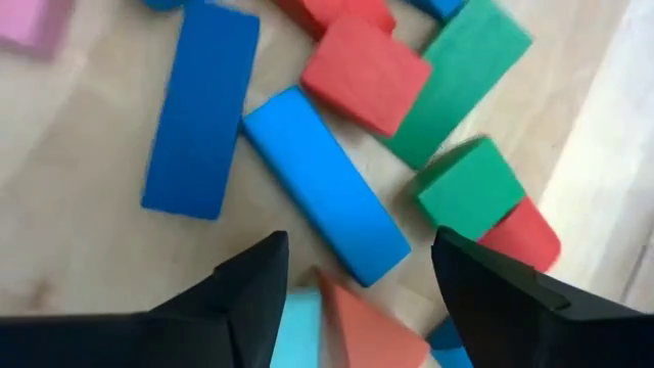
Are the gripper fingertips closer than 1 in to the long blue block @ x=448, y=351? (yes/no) No.
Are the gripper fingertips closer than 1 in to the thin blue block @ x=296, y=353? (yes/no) No.
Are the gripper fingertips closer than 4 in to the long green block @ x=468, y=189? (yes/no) Yes.
